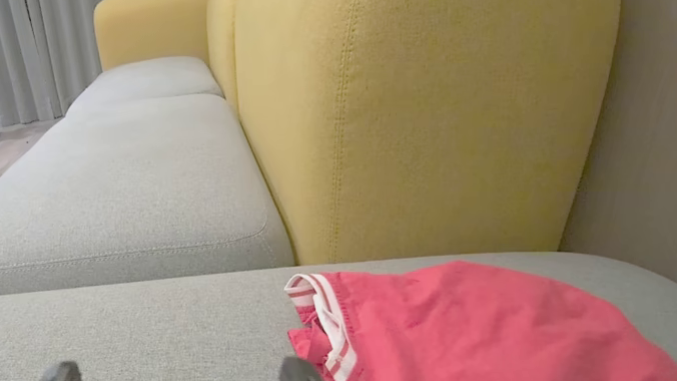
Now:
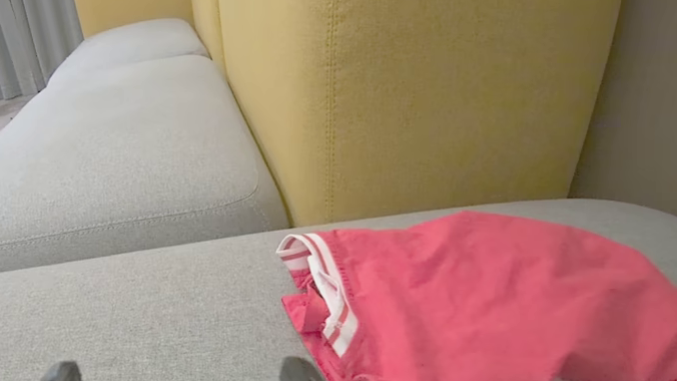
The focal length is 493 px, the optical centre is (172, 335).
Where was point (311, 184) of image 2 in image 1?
[317, 226]
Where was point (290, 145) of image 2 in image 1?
[299, 188]
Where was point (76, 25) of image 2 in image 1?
[95, 56]
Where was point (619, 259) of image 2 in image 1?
[595, 311]
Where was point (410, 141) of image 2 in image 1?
[410, 191]
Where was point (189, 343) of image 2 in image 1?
[202, 368]
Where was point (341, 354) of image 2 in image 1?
out of view
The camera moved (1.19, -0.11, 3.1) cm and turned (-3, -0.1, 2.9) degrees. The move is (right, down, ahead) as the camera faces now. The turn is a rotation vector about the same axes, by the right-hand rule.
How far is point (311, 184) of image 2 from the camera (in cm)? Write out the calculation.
In image 1: (317, 226)
Lens distortion: small
With the camera's turn undone = (317, 226) rotated by (3, 0.1, -2.9) degrees = (313, 191)
Parallax in y = 191 − 184 = 7 px, too small to triangulate
Depth by eye ≈ 60.2 cm
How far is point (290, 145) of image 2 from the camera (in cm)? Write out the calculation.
In image 1: (299, 188)
Lens distortion: small
With the camera's turn undone = (299, 188) rotated by (3, 0.1, -2.9) degrees = (294, 153)
Parallax in y = 153 − 145 = 8 px, too small to triangulate
Depth by eye ≈ 63.1 cm
